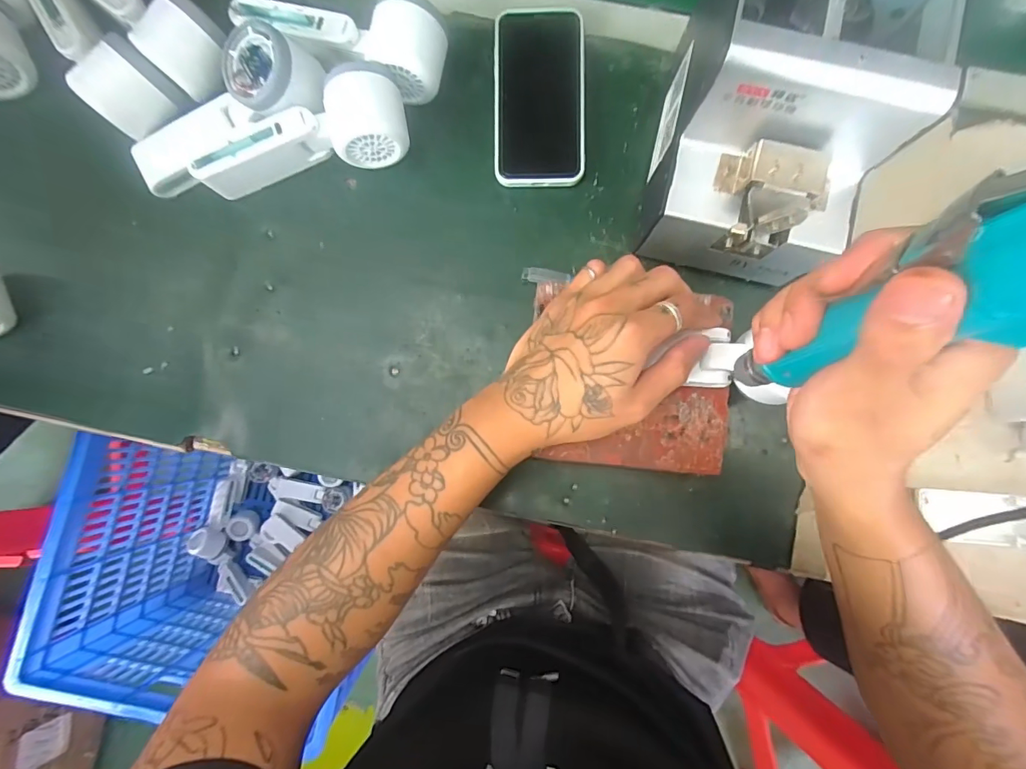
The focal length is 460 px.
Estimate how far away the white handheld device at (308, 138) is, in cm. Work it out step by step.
Opposite edges: (188, 168), (407, 122)
Actual size across the view ≈ 17.7 cm
Size in the image = sqrt((407 - 188)^2 + (168 - 122)^2) = 224 px
Distance from the camera = focal length * actual size / size in the image = 460 * 17.7 / 224 = 36.3 cm
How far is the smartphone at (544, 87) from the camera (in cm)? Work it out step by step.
Opposite edges: (539, 9), (538, 187)
Actual size across the view ≈ 14.7 cm
Size in the image = sqrt((539 - 538)^2 + (187 - 9)^2) = 178 px
Distance from the camera = focal length * actual size / size in the image = 460 * 14.7 / 178 = 38.0 cm
